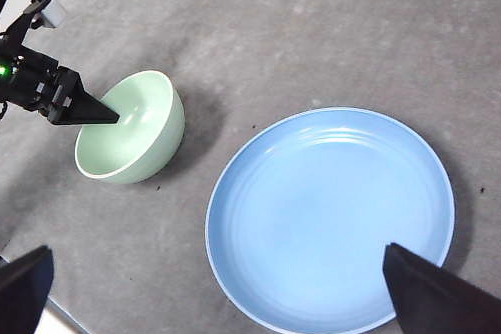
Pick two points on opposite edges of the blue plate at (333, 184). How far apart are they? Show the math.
True size ≈ 19.3 cm
Opposite edges: (245, 312), (410, 129)
Apparent size = √((410 - 245)² + (312 - 129)²) = 246 px
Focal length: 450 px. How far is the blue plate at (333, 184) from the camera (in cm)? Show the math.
Depth = focal length × true size / apparent size = 450 × 19.3 / 246 = 35.3 cm
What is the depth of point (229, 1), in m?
0.598
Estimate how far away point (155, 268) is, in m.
0.428
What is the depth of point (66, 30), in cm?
74.9
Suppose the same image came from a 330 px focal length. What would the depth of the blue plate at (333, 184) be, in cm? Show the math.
Depth = focal length × true size / apparent size = 330 × 19.3 / 246 = 25.9 cm
